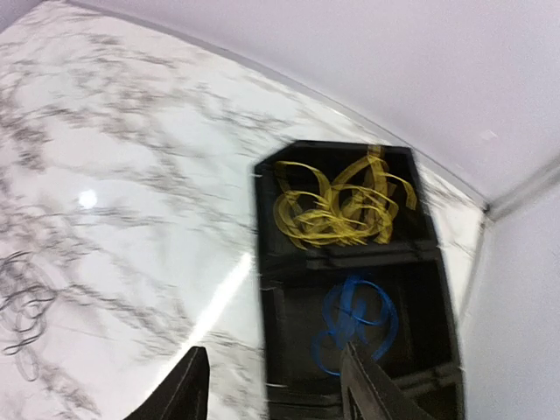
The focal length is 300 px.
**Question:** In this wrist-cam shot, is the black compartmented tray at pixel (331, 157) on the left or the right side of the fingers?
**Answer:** Right.

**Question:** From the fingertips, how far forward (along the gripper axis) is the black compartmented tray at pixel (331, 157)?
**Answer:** Approximately 0.238 m.

